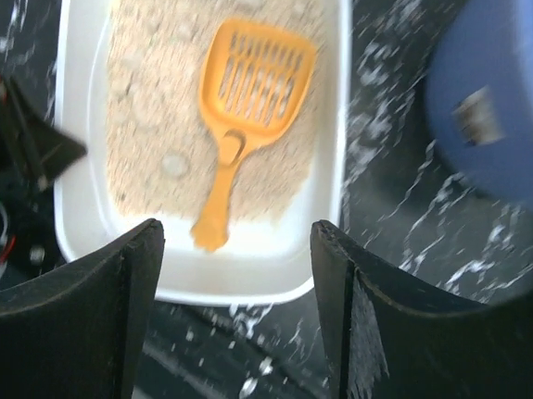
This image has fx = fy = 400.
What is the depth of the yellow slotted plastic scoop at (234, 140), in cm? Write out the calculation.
Real size ≈ 24.5 cm
Endpoints: (199, 246), (272, 27)
Size in the image = sqrt((272 - 199)^2 + (246 - 27)^2) = 231 px
Depth = focal length * real size / size in the image = 400 * 24.5 / 231 = 42.4 cm
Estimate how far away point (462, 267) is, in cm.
41.7
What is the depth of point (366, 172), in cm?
42.9
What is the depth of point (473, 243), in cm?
41.4
